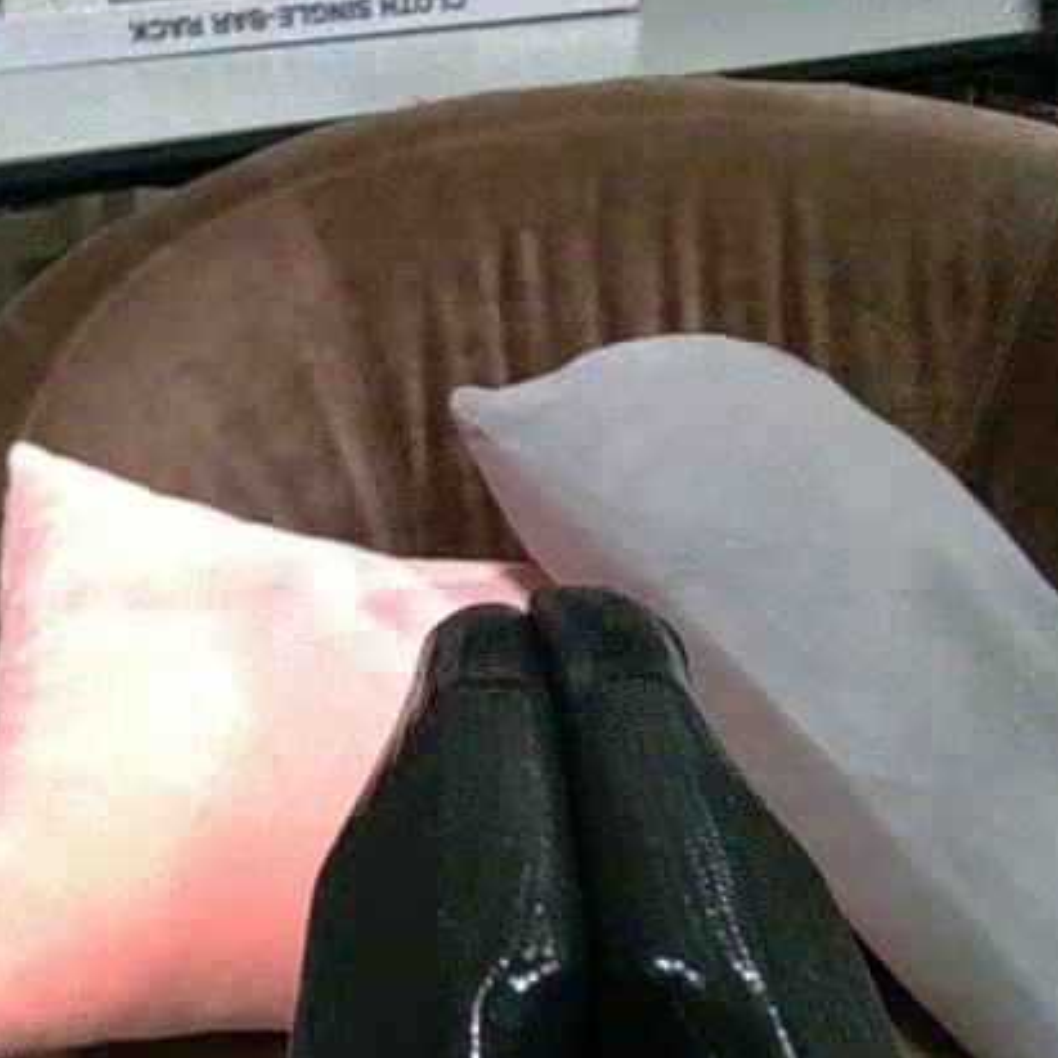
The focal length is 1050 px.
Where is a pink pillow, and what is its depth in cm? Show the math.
Location: (181, 807)
Opposite edges: (168, 1035), (271, 528)
Apparent size = √((271 - 168)² + (1035 - 528)²) = 517 px
Actual size ≈ 22.3 cm
Distance from the camera = focal length · actual size / apparent size = 1050 · 22.3 / 517 = 45.3 cm
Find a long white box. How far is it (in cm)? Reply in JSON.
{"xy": [284, 9], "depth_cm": 102.7}
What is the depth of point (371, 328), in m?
0.655
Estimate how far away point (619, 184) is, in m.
0.666
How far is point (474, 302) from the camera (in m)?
0.664
